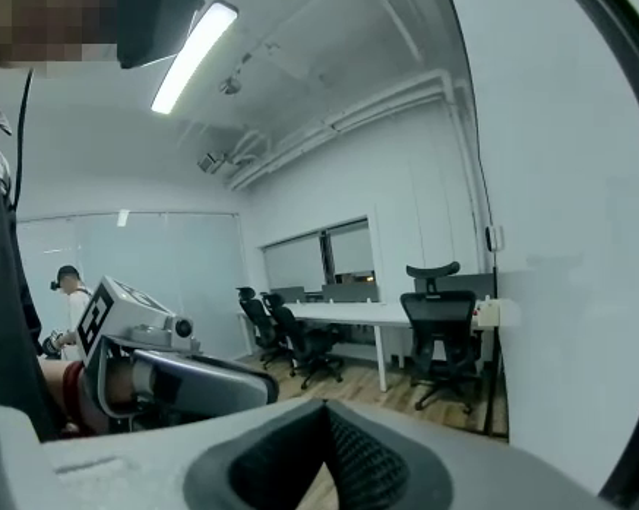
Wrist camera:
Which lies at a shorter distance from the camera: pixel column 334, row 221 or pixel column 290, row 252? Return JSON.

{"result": "pixel column 334, row 221"}

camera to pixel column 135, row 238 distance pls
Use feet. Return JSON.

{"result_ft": 7.9}

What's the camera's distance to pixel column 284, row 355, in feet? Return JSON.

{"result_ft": 9.8}

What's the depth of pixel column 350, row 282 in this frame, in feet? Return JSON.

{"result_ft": 8.6}

